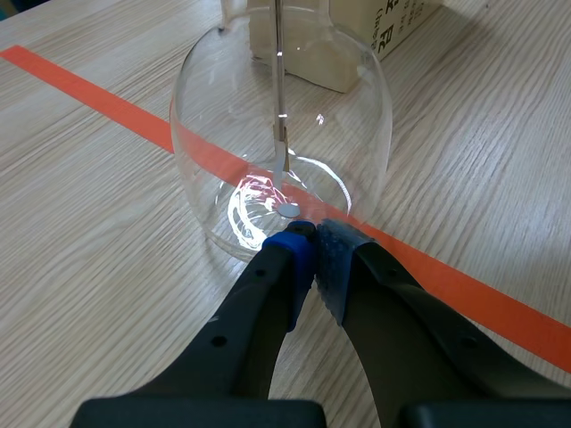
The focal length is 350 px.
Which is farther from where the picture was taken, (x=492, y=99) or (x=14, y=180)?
(x=492, y=99)

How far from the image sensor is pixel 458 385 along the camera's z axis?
0.201 feet

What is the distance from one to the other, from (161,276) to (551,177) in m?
0.222

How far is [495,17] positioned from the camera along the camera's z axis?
12.15 inches

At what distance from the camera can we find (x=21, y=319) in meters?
0.163

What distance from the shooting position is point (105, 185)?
0.691 feet

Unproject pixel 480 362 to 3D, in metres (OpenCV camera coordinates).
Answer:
(0.034, 0.025, 0.061)

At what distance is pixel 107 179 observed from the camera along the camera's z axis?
214 mm

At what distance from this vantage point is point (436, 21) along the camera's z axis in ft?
1.012

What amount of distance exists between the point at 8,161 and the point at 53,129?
36 mm

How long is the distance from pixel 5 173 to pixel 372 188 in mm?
229

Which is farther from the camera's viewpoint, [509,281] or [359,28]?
[359,28]

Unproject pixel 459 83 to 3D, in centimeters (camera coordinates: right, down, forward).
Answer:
(12.6, -10.1, 25.5)

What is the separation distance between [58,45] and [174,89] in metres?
0.146

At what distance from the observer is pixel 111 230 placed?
19.1 cm

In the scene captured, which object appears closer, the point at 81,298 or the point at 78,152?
the point at 81,298

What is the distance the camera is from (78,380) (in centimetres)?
14.6

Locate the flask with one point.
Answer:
(278, 117)
